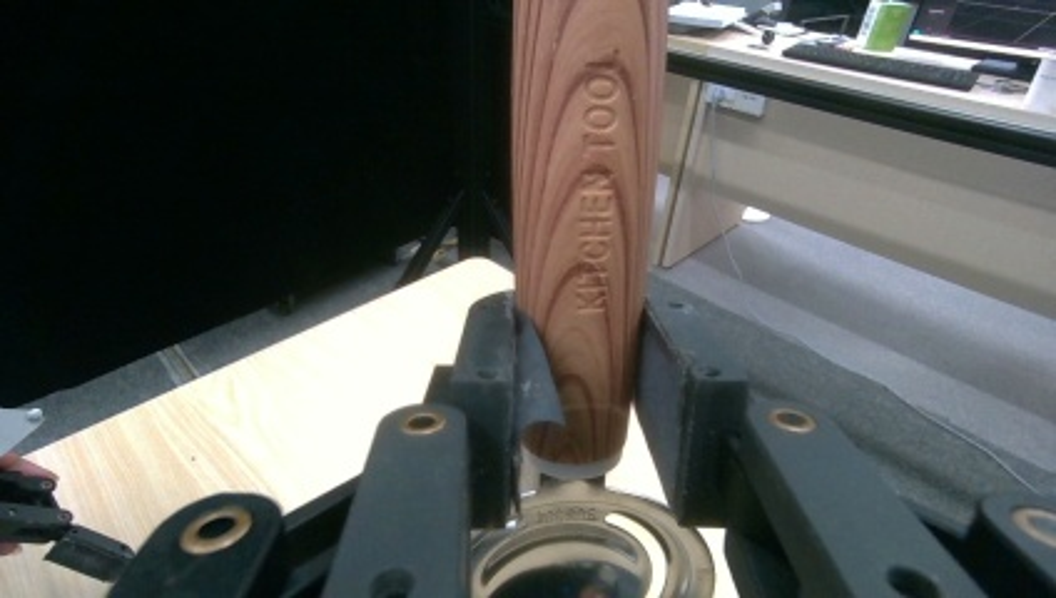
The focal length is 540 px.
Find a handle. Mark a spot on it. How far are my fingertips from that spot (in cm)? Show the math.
Where the fingertips would meet: at (570, 330), depth: about 11.2 cm
Handle: at (589, 225), depth: about 8.8 cm
Forward = object depth - fingertip depth = 8.8 - 11.2 = -2.4 cm
Right of the fingertips: about 0.1 cm
Down from the fingertips: about -1.8 cm
Total distance = sqrt(forward^2 + right^2 + down^2) = sqrt((-2.4)^2 + 0.1^2 + (-1.8)^2) = 3.0 cm
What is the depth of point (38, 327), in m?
1.09
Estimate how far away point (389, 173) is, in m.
1.47
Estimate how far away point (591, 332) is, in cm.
9.3
